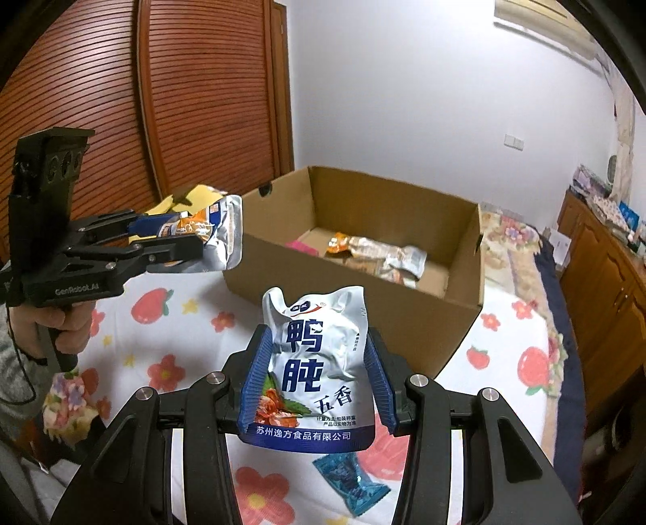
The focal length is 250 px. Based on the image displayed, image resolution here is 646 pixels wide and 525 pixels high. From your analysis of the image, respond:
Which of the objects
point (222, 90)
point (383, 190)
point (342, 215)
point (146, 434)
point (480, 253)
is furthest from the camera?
point (222, 90)

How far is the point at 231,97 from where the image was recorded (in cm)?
85.1

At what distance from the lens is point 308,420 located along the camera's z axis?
3.45 inches

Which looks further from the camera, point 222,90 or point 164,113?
point 222,90

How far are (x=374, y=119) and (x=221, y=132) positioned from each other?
136.5cm

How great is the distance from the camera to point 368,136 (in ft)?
6.028

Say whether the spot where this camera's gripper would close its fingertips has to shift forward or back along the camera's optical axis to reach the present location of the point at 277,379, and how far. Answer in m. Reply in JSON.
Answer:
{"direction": "back", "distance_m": 0.030}

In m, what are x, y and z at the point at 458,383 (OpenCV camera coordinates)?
(0.156, 0.129, 0.219)

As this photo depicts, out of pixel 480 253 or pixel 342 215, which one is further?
pixel 342 215

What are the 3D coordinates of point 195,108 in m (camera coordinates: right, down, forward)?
(-0.462, -0.602, 0.723)

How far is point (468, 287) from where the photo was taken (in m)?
0.207

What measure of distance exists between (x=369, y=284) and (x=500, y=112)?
199.3 cm

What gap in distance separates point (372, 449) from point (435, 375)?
0.099 m

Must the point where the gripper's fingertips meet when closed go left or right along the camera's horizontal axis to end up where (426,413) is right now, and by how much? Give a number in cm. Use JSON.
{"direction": "right", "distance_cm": 3.0}

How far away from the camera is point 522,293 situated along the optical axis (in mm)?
655

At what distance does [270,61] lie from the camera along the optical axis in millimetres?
915

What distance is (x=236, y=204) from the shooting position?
179 mm

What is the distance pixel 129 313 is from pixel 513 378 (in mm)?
544

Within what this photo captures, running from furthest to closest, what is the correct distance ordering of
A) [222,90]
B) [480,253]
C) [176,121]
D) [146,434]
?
1. [222,90]
2. [176,121]
3. [480,253]
4. [146,434]

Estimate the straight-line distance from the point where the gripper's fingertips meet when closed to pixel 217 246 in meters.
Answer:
0.095

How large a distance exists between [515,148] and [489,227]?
1.011 m

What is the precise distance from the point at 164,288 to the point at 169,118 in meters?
0.688

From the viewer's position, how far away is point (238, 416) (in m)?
0.062

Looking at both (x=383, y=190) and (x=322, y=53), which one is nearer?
(x=383, y=190)

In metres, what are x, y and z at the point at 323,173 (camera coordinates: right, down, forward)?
(0.012, -0.166, 0.417)

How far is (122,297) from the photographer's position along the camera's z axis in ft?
1.082

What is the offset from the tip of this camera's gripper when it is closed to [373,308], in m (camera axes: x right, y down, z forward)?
(0.048, -0.001, 0.077)
